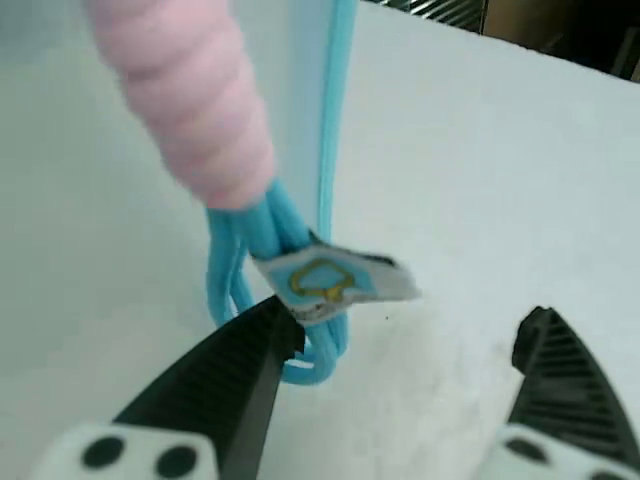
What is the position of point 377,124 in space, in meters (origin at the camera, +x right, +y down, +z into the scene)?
(0.038, -0.092, 0.356)

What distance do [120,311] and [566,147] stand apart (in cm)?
31.3

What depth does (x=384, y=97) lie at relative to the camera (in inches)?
15.20

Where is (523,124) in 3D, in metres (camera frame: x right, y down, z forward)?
(0.149, -0.089, 0.349)

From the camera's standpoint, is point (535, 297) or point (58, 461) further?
point (535, 297)

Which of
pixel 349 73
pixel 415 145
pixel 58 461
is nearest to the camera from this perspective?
pixel 58 461

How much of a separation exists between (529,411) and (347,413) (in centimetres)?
12.9

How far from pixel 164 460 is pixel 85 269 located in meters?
0.220

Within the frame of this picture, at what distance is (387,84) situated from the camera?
15.76 inches

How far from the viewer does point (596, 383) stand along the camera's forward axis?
92 millimetres

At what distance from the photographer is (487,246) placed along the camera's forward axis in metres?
0.262

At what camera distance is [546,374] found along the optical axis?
9.6cm

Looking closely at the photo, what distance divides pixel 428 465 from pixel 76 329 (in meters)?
0.183

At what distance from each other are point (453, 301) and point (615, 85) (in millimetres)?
278

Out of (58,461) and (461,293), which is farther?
(461,293)

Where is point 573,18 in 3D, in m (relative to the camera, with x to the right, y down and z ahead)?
(0.838, -0.763, 1.551)

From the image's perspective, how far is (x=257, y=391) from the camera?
0.098 meters

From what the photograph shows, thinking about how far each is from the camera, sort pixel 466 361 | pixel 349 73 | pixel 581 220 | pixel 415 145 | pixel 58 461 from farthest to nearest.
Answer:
pixel 349 73 > pixel 415 145 > pixel 581 220 > pixel 466 361 > pixel 58 461

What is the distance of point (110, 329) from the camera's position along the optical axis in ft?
0.760

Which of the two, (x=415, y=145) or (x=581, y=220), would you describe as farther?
(x=415, y=145)

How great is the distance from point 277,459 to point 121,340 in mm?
100

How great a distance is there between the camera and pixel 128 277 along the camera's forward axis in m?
0.254

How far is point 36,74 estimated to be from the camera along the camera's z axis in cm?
43.1
